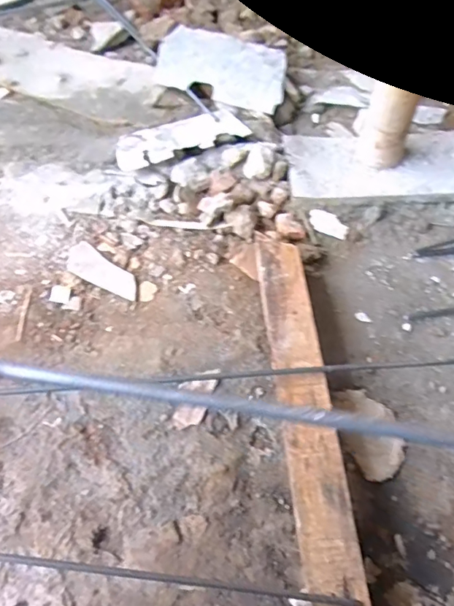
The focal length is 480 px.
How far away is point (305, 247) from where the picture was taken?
701 millimetres

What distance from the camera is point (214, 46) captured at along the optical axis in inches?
35.50

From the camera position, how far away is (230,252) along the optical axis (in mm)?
720

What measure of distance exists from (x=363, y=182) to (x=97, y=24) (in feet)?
2.188

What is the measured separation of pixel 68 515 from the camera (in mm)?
536

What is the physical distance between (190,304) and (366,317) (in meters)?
0.249

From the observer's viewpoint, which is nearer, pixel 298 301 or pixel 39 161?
pixel 298 301

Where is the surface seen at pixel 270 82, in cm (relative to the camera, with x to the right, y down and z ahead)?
(7.9, -39.9, 87.0)

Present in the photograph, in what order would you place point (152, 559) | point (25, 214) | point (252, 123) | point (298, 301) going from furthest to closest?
point (252, 123), point (25, 214), point (298, 301), point (152, 559)

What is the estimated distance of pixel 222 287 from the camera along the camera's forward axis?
68.9 cm

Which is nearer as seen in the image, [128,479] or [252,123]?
[128,479]

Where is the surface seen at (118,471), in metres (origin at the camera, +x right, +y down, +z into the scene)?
(-0.125, 0.194, 0.555)

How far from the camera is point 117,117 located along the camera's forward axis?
2.805 feet

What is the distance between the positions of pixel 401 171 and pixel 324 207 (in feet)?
0.478

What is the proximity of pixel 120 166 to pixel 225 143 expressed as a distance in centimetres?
17.9

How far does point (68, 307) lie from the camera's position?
661 mm

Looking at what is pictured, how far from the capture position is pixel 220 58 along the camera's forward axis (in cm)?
89.1

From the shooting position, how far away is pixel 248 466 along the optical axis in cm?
56.9

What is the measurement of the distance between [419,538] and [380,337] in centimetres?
25.1

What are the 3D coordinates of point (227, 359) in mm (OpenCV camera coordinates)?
(0, 74, 630)

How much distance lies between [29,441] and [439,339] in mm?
546

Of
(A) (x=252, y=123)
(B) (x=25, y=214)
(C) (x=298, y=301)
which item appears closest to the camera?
(C) (x=298, y=301)

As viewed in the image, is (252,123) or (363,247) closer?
(363,247)
